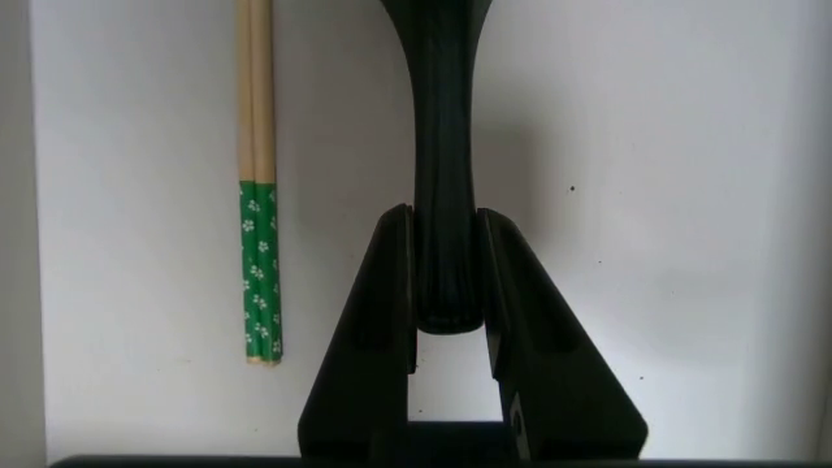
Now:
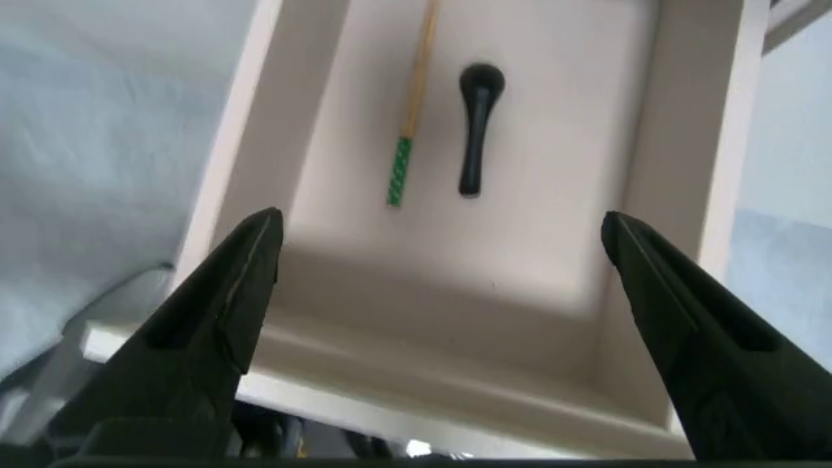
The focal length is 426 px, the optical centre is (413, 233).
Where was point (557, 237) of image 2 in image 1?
[672, 341]
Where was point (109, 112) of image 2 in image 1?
out of view
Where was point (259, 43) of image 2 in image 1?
out of view
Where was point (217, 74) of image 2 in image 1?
out of view
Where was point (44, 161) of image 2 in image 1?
out of view
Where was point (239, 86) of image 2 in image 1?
out of view
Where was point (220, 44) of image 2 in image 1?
out of view
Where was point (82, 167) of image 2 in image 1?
out of view
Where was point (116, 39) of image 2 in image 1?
out of view
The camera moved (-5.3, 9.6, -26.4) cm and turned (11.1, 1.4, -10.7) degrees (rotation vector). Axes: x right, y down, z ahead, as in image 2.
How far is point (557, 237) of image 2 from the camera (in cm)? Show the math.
Match in image 1: (672, 341)
Lens distortion: small
Without the rotation = (672, 341) rotated by (-11.1, -1.4, 10.7) degrees = (645, 482)
Disparity in y = 482 - 237 = 245 px
Pixels from centre = 482 - 233 = 249 px
Depth = (focal length · move down - pixels from centre · move ahead) / disparity = (426 · 9.6 - 249 · (-26.4)) / 245 = (4089.6 - (-6573.6)) / 245 = 10663.2 / 245 = 43.5 cm
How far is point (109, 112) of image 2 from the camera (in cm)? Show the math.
Match in image 1: out of view, so can't triangulate
Depth by eye ≈ 88.9 cm
